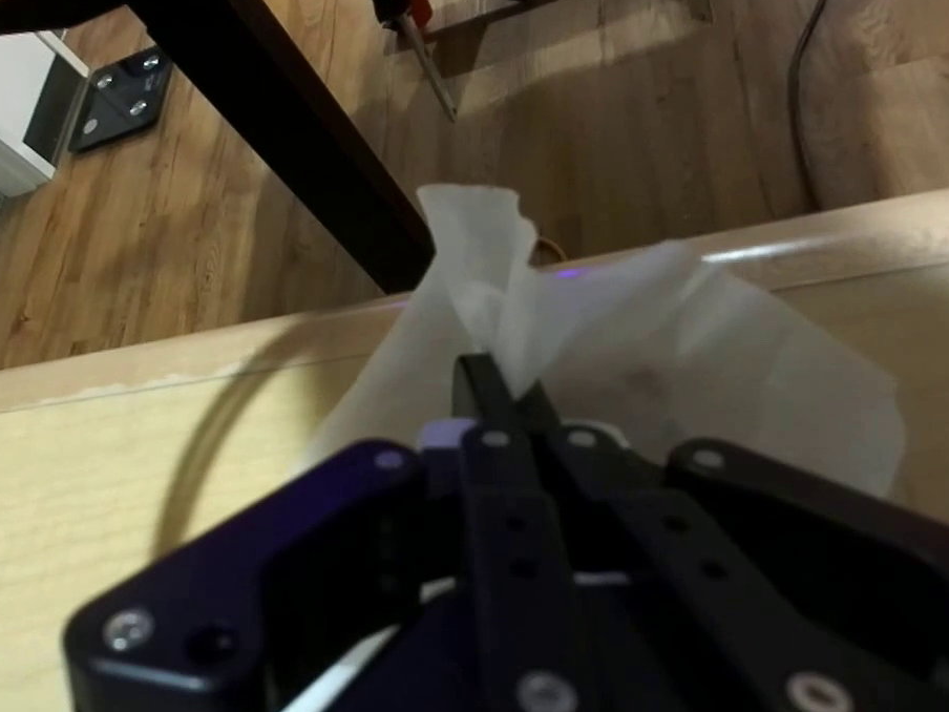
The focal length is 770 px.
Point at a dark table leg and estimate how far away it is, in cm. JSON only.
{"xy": [201, 8], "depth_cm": 59.6}
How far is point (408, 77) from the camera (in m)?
1.45
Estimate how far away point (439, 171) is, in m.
1.29
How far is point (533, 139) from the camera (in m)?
1.23
